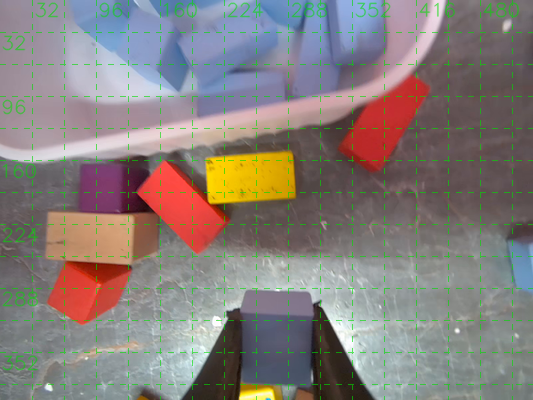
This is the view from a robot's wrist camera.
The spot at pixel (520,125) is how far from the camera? 14.8 cm
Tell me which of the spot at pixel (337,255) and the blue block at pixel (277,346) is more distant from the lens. the spot at pixel (337,255)
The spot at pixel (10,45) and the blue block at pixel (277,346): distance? 22.3 cm
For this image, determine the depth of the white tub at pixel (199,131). 10.1 cm
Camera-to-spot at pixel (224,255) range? 16.8 cm
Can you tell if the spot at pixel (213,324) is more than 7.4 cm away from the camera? yes
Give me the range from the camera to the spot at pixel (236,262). 16.7 cm
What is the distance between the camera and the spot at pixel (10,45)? 14.2 cm
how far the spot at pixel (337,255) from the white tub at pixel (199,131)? 11.9 cm
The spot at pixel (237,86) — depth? 15.1 cm
